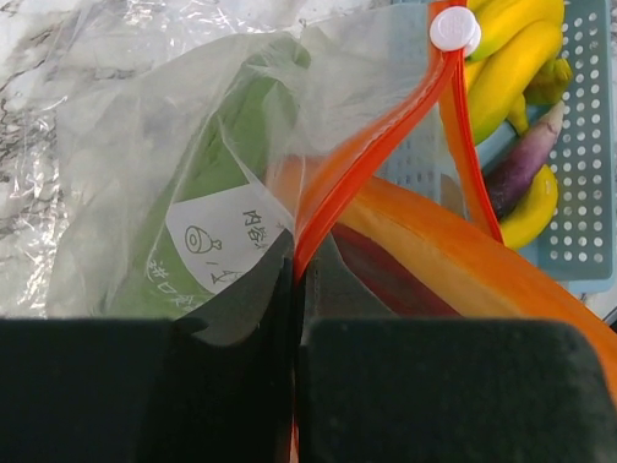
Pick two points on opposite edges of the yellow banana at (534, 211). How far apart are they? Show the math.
True size ≈ 3.5 cm
Edge pixels: (521, 201), (549, 222)
Size in the image = √((549 − 521)² + (222 − 201)²) = 35 px
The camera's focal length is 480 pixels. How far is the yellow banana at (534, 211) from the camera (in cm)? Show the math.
Distance = focal length × true size / size in the image = 480 × 3.5 / 35 = 48.0 cm
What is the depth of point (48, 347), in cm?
3.2
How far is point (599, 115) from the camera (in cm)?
45.9
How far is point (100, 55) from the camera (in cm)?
33.9
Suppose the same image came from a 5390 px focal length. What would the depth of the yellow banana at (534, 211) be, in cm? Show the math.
Distance = focal length × true size / size in the image = 5390 × 3.5 / 35 = 539.0 cm
